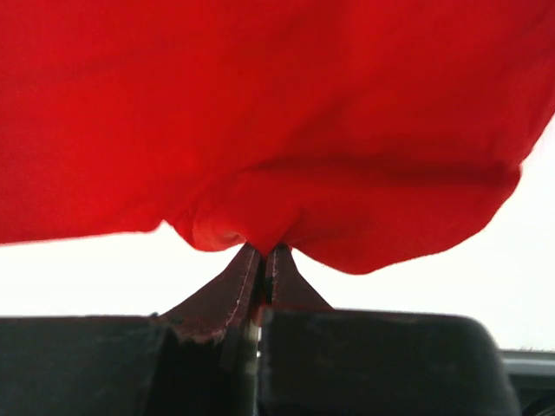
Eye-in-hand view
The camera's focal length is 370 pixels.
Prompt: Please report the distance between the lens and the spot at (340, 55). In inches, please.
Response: 7.2 in

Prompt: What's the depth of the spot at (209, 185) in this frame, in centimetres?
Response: 23.0 cm

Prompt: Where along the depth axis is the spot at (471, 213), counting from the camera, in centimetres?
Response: 19.8 cm

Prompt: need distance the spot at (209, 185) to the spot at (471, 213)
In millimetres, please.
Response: 150 mm

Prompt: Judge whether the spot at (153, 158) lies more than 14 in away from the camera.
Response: No

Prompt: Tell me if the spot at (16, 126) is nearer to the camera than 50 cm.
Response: Yes

